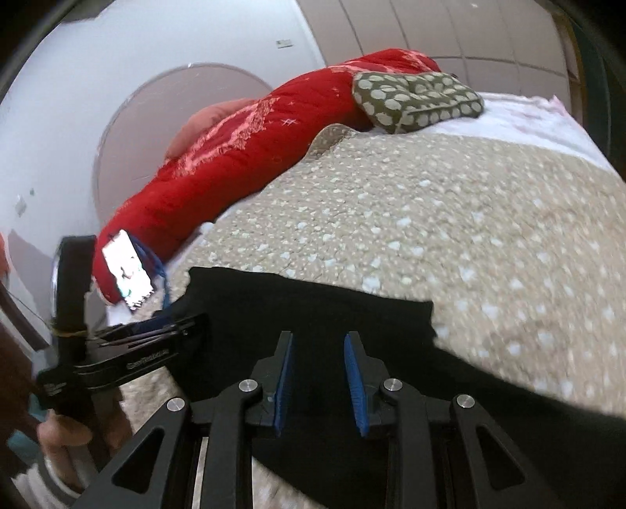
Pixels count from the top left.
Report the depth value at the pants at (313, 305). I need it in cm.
19.6 centimeters
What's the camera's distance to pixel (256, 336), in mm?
199 millimeters
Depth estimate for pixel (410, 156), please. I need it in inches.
14.1 inches
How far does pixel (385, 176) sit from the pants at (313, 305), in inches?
10.2 inches
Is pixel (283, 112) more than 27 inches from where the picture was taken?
no
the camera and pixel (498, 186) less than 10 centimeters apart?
no
